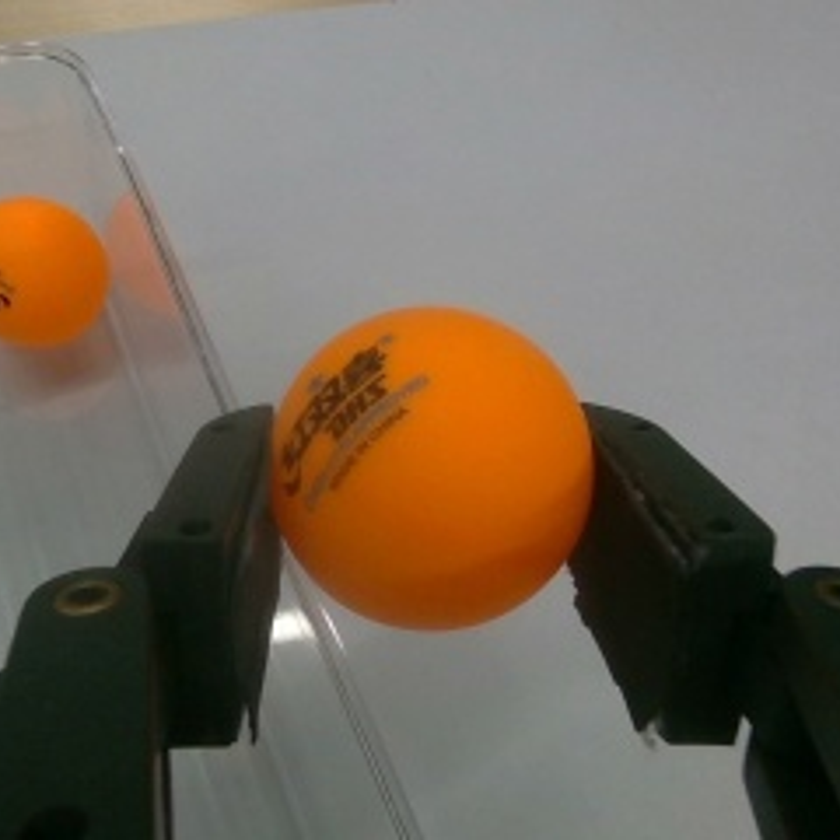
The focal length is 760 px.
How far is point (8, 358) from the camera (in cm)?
22.2
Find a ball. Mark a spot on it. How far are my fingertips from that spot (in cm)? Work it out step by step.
Where the fingertips would meet: pixel (415, 470), depth ≈ 11.4 cm
Ball: pixel (26, 246), depth ≈ 18.9 cm
Forward = object depth − fingertip depth = 18.9 − 11.4 = 7.5 cm
Right of the fingertips ≈ -9.1 cm
Down from the fingertips ≈ -5.1 cm
Distance = √(forward² + right² + down²) = √(7.5² + (-9.1)² + (-5.1)²) = 12.8 cm
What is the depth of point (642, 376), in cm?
26.6
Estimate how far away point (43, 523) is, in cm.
20.2
